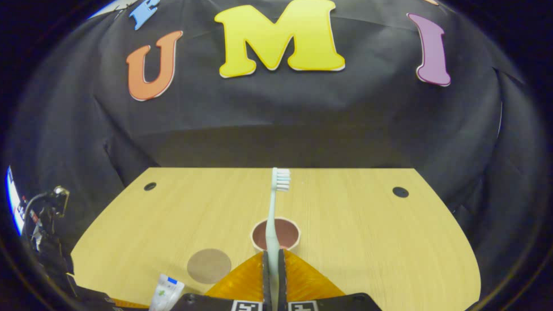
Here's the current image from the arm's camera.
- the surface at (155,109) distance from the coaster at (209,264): 60.3 centimetres
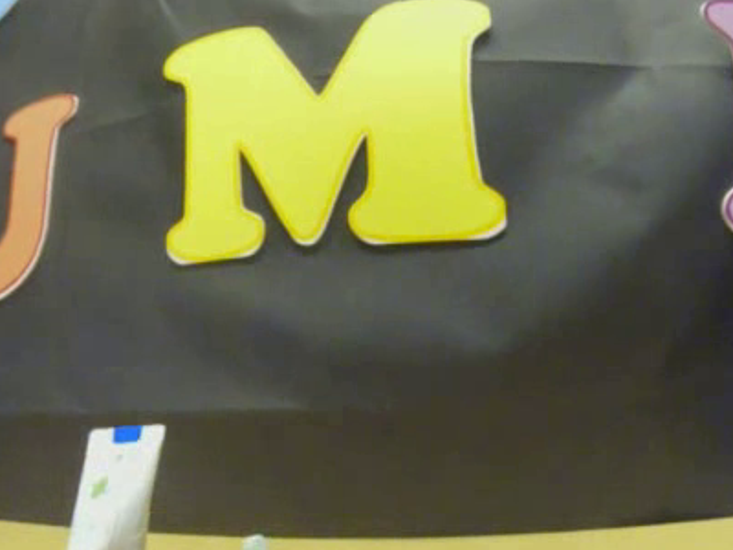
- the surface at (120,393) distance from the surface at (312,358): 23.2 centimetres
